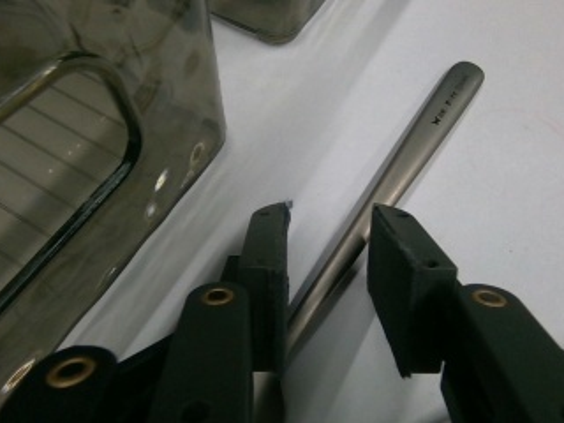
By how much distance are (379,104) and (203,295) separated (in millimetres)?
102

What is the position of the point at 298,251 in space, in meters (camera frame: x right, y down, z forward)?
(0.005, 0.012, 0.116)

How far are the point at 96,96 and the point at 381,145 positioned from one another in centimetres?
9.2

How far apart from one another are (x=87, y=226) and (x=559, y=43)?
0.191 meters

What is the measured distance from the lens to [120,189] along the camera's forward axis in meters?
0.093

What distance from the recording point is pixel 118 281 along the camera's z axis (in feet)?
0.364

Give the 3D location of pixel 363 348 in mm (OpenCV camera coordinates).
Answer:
(23, 38, 104)

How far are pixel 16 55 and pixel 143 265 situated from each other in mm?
69

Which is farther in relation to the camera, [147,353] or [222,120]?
[222,120]

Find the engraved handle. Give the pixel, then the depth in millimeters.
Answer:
[441,97], 140 millimeters

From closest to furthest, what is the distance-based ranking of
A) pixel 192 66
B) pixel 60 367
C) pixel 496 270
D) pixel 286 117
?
pixel 60 367
pixel 192 66
pixel 496 270
pixel 286 117

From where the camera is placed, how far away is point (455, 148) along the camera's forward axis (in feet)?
0.434

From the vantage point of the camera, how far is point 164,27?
0.078 meters

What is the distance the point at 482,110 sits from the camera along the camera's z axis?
140mm

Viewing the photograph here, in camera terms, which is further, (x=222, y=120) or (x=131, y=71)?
(x=222, y=120)

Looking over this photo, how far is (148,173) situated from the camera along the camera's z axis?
0.329ft

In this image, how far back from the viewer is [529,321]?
0.060 meters

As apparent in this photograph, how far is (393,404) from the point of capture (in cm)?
9.8
